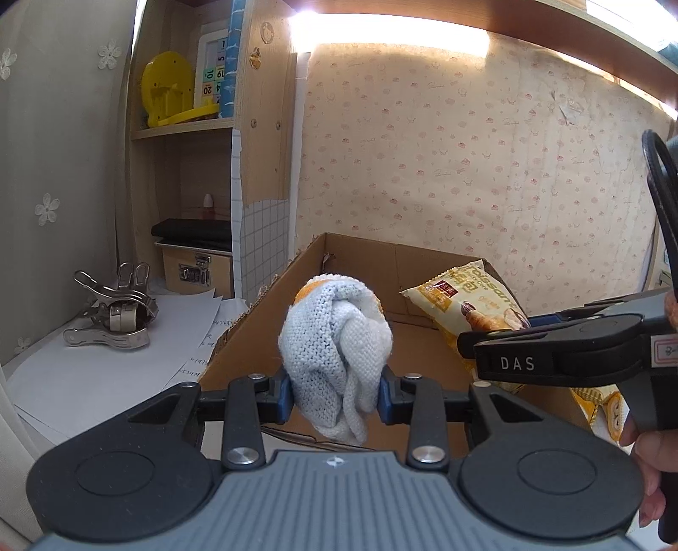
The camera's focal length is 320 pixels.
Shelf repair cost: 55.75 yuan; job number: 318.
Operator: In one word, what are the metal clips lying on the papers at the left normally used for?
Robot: Clamping
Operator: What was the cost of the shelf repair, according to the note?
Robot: 55.75 yuan
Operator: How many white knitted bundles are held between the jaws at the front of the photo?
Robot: Just one
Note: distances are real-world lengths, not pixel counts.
Operator: The spot at x=266, y=273 and the spot at x=499, y=153: distance?
Robot: 0.363 metres
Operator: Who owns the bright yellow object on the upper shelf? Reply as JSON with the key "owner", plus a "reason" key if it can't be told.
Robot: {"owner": null, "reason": "The photo does not show who owns it, so I can't tell."}
